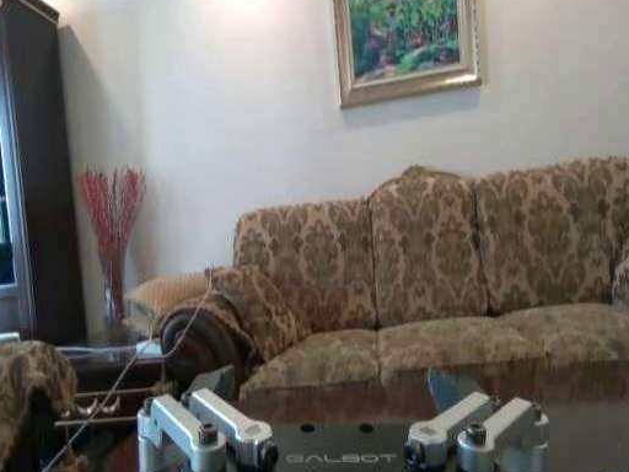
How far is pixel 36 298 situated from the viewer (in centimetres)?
223.2

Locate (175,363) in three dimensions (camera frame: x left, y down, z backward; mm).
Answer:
(536, 367, -1520)

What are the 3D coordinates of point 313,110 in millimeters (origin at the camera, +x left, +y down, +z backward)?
(3, -559, -2379)

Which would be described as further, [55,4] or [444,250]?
[55,4]

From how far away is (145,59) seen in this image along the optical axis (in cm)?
251.7

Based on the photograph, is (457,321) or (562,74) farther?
(562,74)

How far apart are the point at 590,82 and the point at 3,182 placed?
3312 millimetres

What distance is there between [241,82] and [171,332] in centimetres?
133.4

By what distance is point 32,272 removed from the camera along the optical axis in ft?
7.285

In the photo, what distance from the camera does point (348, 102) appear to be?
2.344m

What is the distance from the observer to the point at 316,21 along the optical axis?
2.374 meters

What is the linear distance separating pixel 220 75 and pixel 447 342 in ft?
5.848

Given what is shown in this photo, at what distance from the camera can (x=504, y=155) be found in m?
2.242

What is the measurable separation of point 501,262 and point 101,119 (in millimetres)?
2445

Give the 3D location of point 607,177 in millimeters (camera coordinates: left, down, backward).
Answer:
(-1372, -204, -1883)

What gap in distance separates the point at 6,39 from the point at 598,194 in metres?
3.123

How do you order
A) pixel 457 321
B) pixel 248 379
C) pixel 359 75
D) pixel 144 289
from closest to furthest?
pixel 248 379 → pixel 457 321 → pixel 144 289 → pixel 359 75

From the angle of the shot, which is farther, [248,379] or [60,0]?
[60,0]

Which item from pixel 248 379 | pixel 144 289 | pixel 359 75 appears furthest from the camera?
pixel 359 75

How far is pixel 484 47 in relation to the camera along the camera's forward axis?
225.5 cm

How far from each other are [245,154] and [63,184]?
3.881 feet

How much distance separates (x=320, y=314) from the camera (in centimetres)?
197.4

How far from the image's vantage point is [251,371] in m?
1.539
